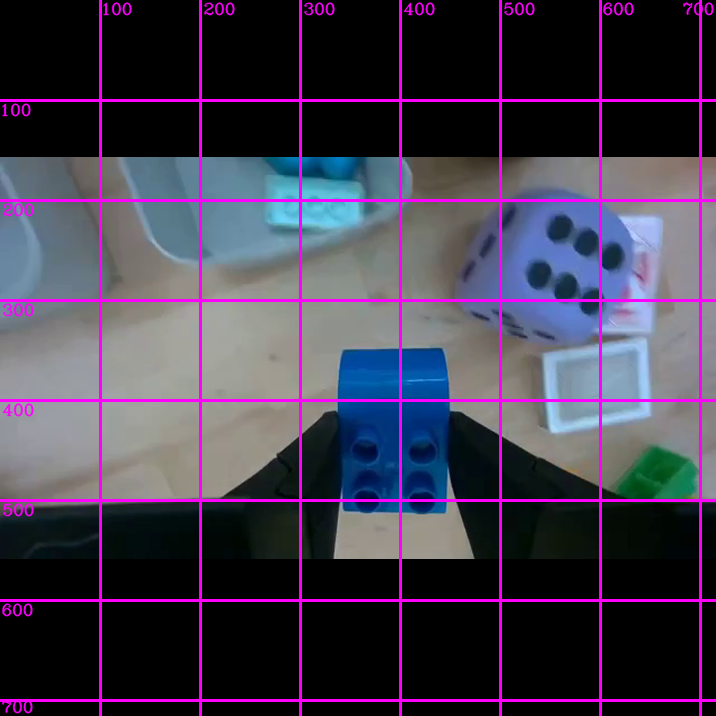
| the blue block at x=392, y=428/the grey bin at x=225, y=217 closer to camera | The blue block |
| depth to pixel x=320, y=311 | 27.5 cm |
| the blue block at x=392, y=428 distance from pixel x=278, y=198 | 20.1 cm |
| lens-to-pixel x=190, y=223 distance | 24.9 cm |
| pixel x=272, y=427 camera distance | 28.2 cm |
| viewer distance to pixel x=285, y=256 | 26.8 cm |
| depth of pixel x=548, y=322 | 22.5 cm |
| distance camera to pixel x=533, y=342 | 29.6 cm |
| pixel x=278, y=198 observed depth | 24.1 cm |
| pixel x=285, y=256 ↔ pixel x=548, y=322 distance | 18.6 cm |
